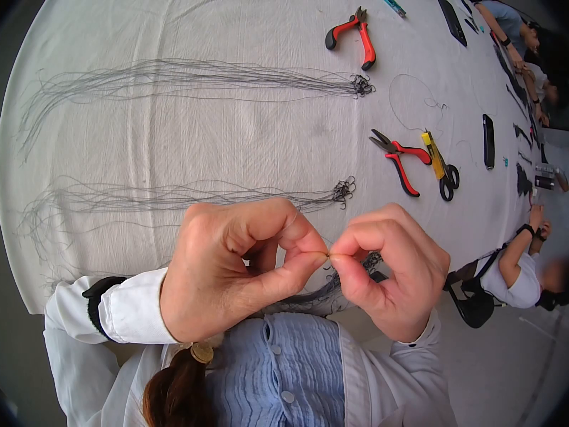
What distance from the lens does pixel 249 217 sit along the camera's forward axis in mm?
100

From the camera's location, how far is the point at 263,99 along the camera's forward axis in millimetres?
204

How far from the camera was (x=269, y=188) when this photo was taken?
227 mm

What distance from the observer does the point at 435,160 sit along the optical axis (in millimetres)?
288

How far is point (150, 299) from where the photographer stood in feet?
0.354

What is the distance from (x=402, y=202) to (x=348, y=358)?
8.77 inches

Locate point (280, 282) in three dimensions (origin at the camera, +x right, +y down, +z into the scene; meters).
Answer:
(-0.002, 0.036, 0.111)

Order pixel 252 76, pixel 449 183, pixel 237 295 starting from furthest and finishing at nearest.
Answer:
pixel 449 183, pixel 252 76, pixel 237 295

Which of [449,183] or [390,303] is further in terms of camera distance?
[449,183]

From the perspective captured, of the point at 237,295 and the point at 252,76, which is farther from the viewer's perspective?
the point at 252,76

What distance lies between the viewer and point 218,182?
0.211 metres

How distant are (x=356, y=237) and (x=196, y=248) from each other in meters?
0.081

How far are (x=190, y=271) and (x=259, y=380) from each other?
0.387 feet

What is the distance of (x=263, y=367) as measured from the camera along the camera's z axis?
15.5 centimetres

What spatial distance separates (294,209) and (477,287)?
127.5 cm

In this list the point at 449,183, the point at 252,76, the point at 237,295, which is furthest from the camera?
the point at 449,183

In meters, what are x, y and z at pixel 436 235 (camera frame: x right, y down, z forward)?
(0.280, 0.039, 0.330)

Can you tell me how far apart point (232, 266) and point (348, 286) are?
0.219ft

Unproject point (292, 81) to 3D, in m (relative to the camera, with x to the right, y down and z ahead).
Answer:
(0.009, -0.144, 0.208)

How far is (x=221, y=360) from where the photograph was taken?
0.522 feet

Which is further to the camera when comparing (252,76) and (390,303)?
(252,76)

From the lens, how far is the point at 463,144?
31.4cm

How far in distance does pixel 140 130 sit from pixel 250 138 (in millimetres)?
117
